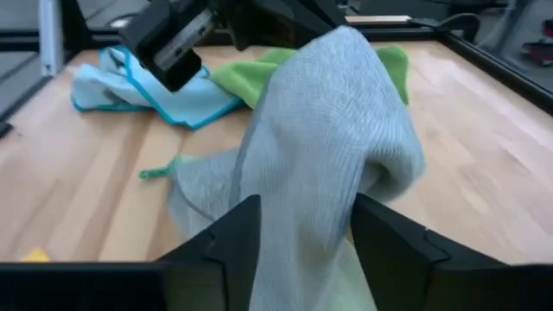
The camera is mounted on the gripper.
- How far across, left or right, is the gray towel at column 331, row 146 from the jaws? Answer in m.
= right: 0.009
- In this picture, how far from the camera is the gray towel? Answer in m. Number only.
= 0.105
